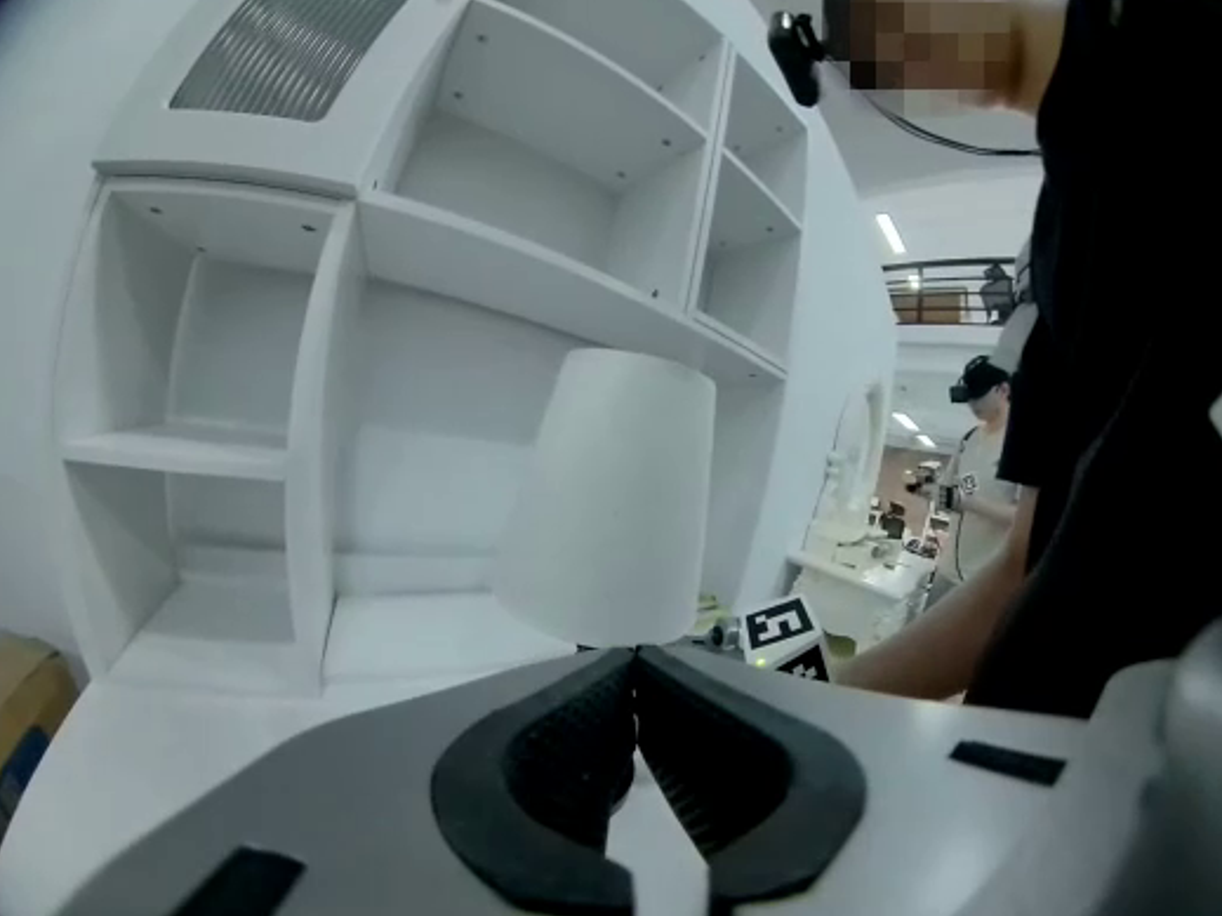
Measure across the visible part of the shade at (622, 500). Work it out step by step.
Real size ~ 12.2 cm
Opposite edges: (524, 485), (705, 513)
Size in pixels = sqrt((705 - 524)**2 + (513 - 485)**2) = 183 px
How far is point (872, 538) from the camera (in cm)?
153.6
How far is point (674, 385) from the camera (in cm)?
21.9
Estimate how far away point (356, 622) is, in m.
0.43
